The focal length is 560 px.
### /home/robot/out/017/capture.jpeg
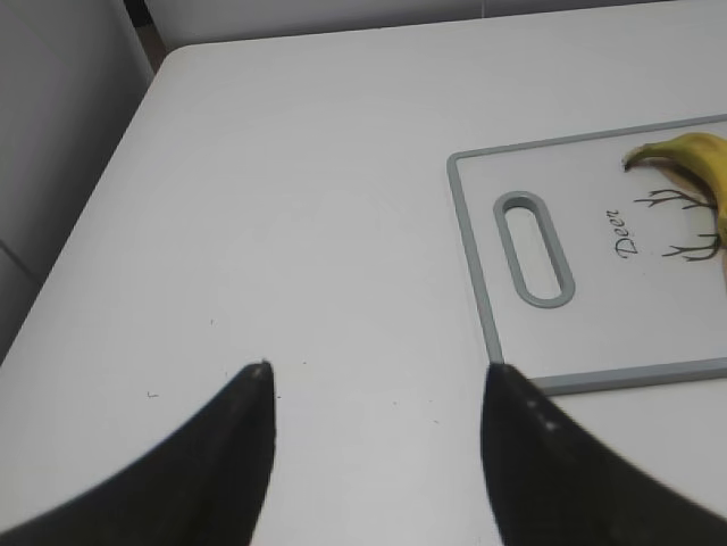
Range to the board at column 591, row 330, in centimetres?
It's about 37 cm away.
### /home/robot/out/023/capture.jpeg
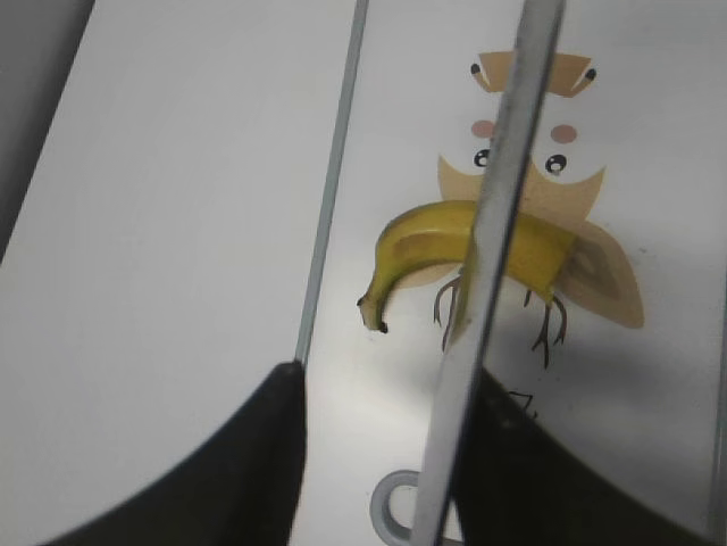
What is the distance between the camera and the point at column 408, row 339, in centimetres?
I'd estimate 31 cm.
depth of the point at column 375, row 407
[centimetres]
Roughly 31 cm.
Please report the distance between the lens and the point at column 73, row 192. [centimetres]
About 38 cm from the camera.
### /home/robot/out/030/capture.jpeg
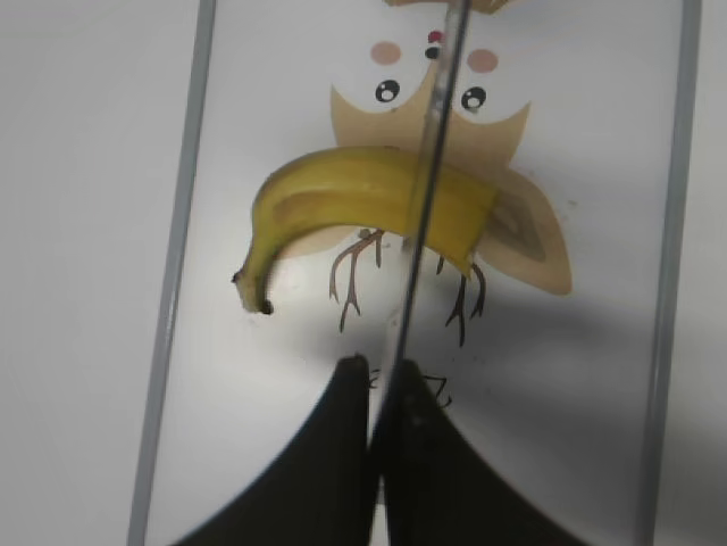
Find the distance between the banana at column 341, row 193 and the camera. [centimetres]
I'd estimate 22 cm.
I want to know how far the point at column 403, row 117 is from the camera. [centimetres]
About 25 cm.
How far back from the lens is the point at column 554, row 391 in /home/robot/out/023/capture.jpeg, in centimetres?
Maybe 29 cm.
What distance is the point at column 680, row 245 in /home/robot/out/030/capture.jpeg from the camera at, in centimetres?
Somewhere near 24 cm.
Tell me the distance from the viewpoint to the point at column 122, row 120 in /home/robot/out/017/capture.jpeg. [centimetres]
It's roughly 67 cm from the lens.
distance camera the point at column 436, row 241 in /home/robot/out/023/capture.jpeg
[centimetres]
It's about 28 cm away.
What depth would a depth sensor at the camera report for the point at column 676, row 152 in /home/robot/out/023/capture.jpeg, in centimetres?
Roughly 30 cm.
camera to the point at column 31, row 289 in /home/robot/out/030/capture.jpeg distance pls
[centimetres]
27 cm or so.
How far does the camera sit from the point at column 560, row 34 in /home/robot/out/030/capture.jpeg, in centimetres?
Roughly 25 cm from the viewpoint.
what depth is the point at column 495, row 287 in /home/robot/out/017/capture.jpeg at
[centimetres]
40 cm, roughly.
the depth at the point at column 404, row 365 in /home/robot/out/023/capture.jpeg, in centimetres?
31 cm, roughly.
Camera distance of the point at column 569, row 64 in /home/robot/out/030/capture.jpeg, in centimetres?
Roughly 25 cm.
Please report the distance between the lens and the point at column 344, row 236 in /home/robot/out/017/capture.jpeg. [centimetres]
I'd estimate 46 cm.
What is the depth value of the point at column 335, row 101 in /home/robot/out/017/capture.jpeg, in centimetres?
The point at column 335, row 101 in /home/robot/out/017/capture.jpeg sits about 59 cm away.
